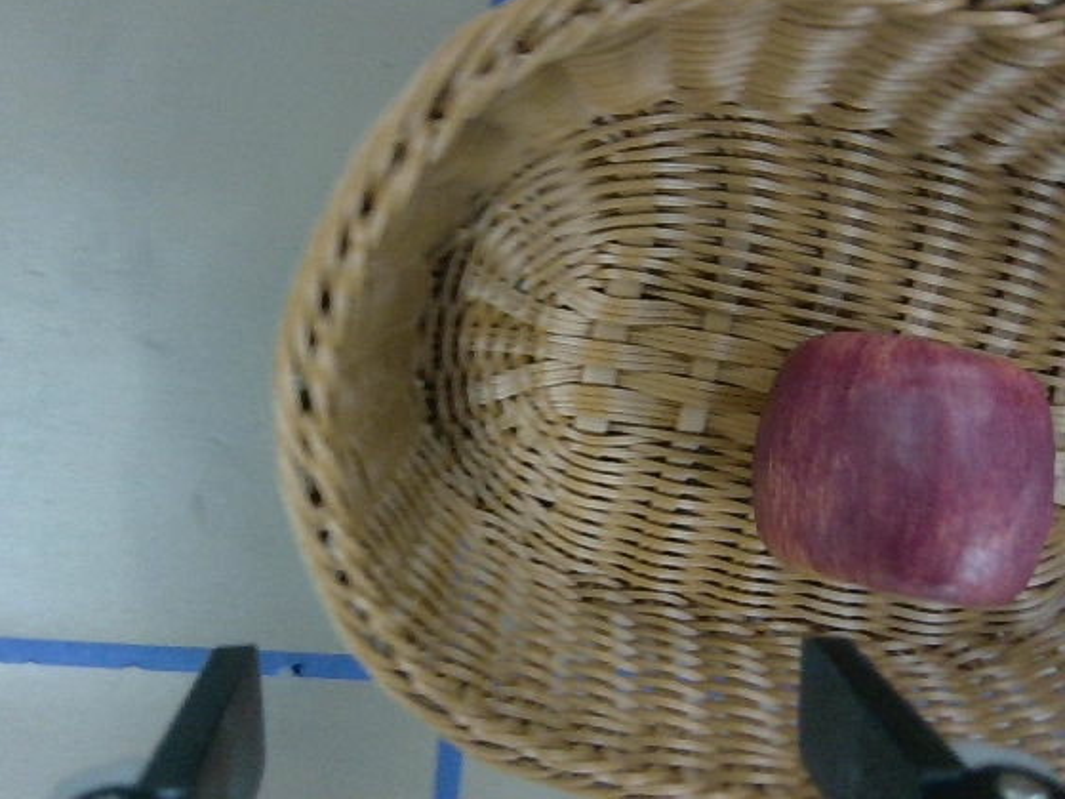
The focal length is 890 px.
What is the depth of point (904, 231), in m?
0.289
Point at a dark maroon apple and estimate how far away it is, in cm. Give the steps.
Location: (902, 470)
Opposite edges: (883, 589), (930, 342)
Size in the image = √((930 - 883)² + (589 - 342)²) = 251 px
True size ≈ 7.2 cm
Depth = focal length · true size / size in the image = 890 · 7.2 / 251 = 25.5 cm
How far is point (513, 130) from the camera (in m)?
0.254
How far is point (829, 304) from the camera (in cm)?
29.2
